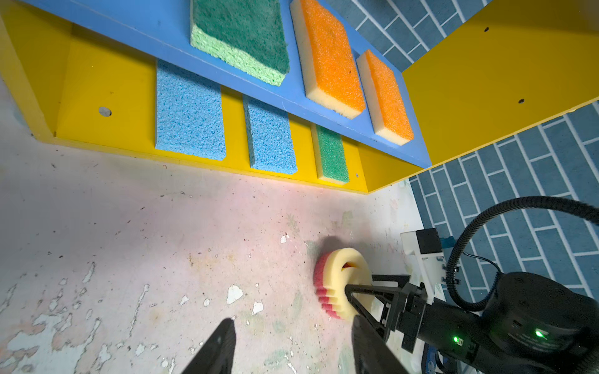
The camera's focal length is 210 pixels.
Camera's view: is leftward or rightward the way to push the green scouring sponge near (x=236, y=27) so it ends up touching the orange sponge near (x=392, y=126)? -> Rightward.
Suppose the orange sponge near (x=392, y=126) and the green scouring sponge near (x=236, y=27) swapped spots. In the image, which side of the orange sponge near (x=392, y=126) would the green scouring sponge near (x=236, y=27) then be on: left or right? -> Right.
